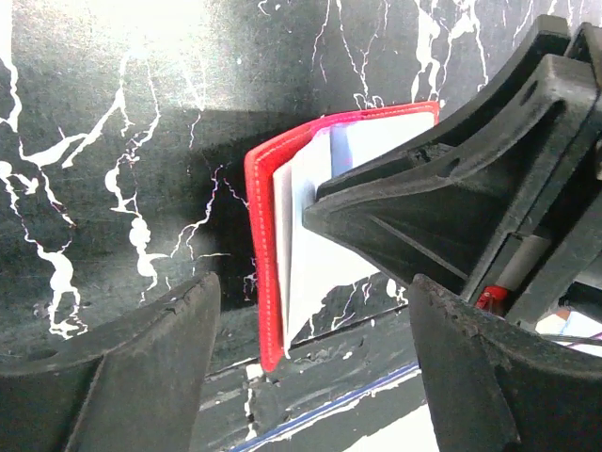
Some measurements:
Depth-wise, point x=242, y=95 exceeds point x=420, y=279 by 0.051 m.
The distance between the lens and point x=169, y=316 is 0.103 m.
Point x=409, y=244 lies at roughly 0.164 m from the camera.
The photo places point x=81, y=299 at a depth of 0.179 m.
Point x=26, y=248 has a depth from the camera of 0.161 m.
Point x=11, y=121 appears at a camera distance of 0.146 m.
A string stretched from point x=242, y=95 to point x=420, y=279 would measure 0.113 m.
